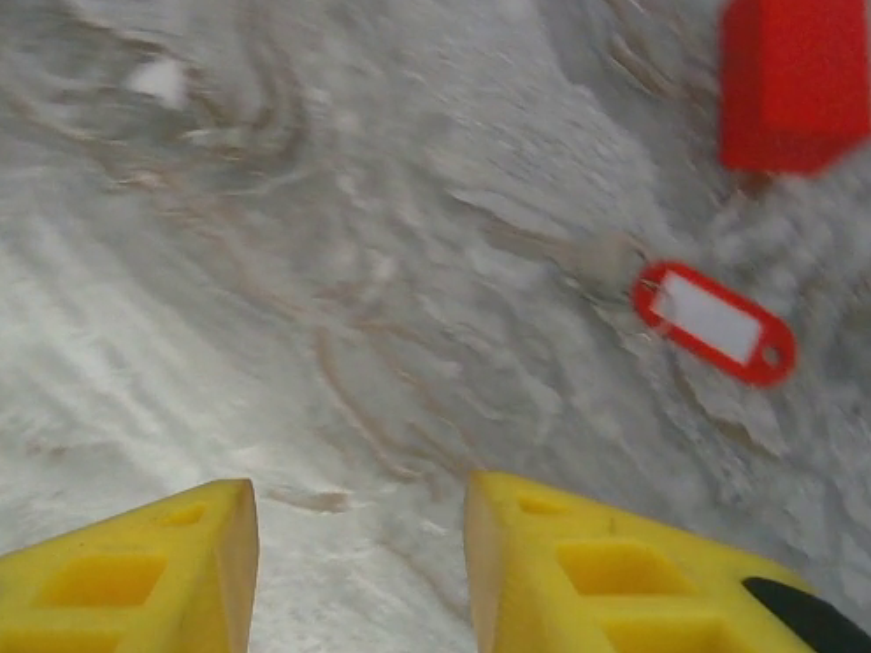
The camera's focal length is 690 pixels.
Does the hand show up to the right of the red tag in the frame?
=> Nope.
Judging by the photo, is the red block at [798, 92] left of the gripper fingertips or right of them?
=> Right.
In the wrist camera image, which vertical direction is the red tag from the red block at [798, 92]? Reply with down or up.
=> Down.
Does a forward move of 20 cm leave the gripper's fingertips short of the red block at [798, 92]?
=> Nope.
